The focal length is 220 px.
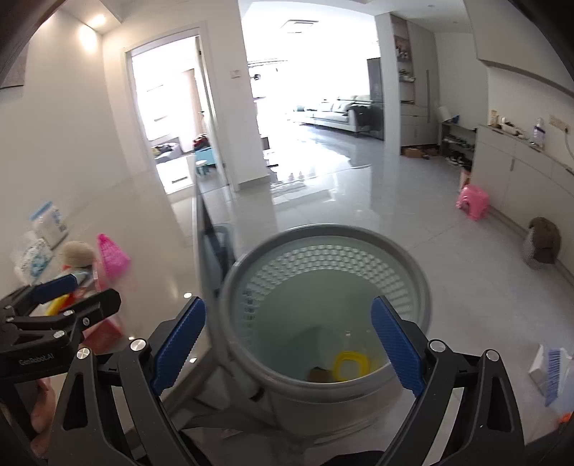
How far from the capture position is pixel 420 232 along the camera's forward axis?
4.735 feet

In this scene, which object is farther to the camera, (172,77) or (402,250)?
(172,77)

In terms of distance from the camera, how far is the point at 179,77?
394.7cm

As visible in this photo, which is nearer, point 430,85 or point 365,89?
point 430,85

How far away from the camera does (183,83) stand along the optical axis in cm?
408.2

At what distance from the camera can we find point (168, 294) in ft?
0.82

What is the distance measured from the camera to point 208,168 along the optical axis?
3.35 metres

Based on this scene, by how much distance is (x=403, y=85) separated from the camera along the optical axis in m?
2.28

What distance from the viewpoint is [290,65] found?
15.200ft

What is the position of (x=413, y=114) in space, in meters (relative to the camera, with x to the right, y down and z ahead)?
(1.954, -2.033, 2.603)

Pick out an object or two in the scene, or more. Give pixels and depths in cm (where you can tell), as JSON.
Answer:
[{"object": "yellow ring", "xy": [349, 363]}, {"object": "dark scrap", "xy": [319, 375], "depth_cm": 37.7}, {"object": "grey perforated bin", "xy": [323, 286], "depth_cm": 40.6}, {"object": "dustpan", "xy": [551, 369]}]

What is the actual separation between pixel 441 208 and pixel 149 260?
2.14 metres

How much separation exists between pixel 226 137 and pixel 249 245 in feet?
4.21

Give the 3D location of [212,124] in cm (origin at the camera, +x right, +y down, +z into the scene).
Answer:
(-86.5, -137.9, 215.8)

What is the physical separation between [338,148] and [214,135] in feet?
6.76

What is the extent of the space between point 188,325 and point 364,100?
5030 mm

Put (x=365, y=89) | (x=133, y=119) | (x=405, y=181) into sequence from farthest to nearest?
(x=365, y=89), (x=405, y=181), (x=133, y=119)

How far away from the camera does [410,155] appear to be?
9.282ft
